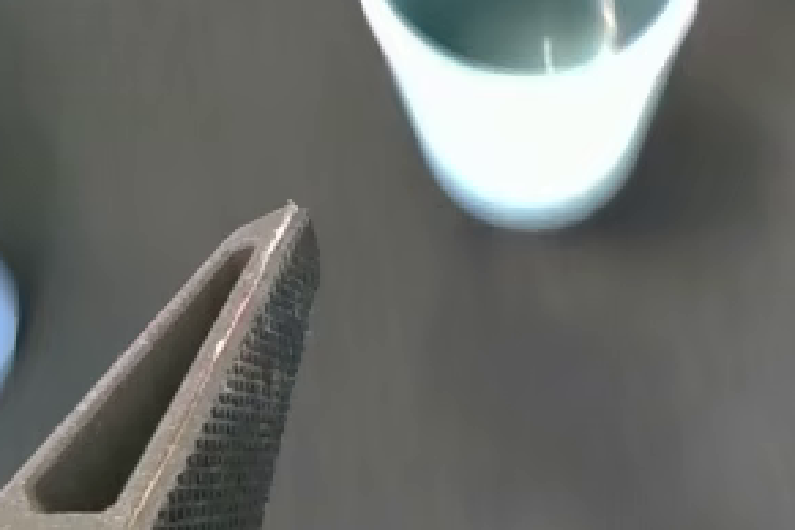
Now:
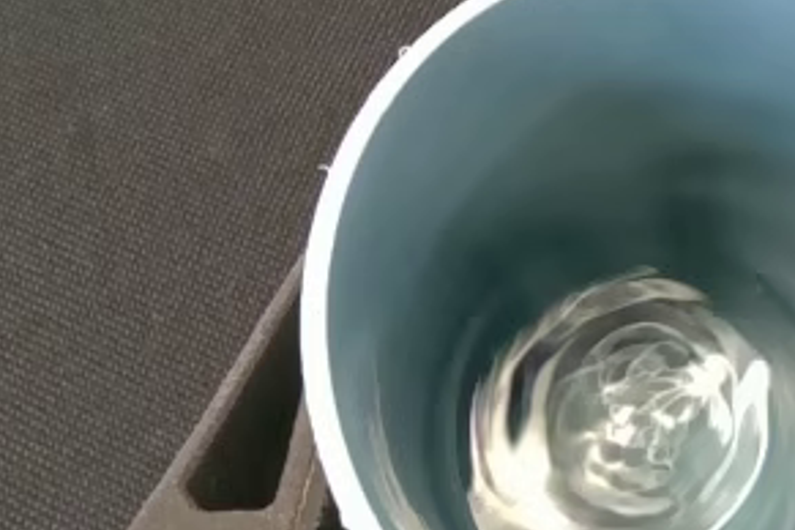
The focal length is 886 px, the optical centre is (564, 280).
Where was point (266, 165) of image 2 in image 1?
out of view
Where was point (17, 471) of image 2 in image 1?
[144, 154]
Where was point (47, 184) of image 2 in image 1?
out of view
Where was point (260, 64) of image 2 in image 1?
out of view
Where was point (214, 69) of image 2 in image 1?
out of view
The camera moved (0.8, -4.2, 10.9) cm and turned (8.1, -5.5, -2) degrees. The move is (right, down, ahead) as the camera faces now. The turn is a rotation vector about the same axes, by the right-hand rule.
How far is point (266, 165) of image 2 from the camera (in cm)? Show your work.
Match in image 1: out of view, so can't triangulate
Estimated depth ≈ 19.5 cm
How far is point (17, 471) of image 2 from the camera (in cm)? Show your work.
Match in image 1: (144, 154)
Lens distortion: small
With the camera's turn undone = (144, 154) rotated by (-8.1, 5.5, 2) degrees = (250, 270)
Shift in x = 250 − 17 = 233 px
Pixels from centre = 250 − 564 = -314 px
Depth = (focal length × move right − pixels from centre × move ahead) ÷ shift = (886 × 0.8 − (-314) × 10.9) ÷ 233 = (708.8 − (-3422.6)) ÷ 233 = 4131.4 ÷ 233 = 17.7 cm
